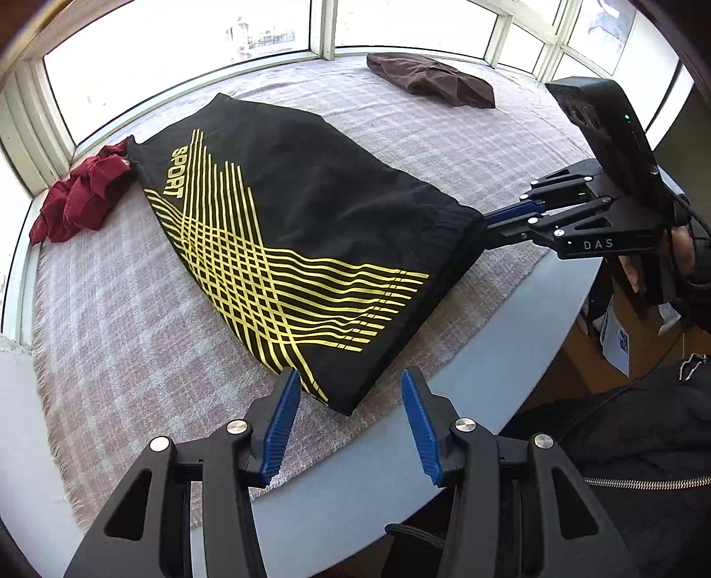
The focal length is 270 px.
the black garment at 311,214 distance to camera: 8.8 inches
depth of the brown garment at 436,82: 14.6 inches
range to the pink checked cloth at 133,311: 7.2 inches
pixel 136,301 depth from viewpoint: 7.3 inches
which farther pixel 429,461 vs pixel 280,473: pixel 280,473
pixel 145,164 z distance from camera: 9.9 inches
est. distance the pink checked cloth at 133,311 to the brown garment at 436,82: 22.7 inches
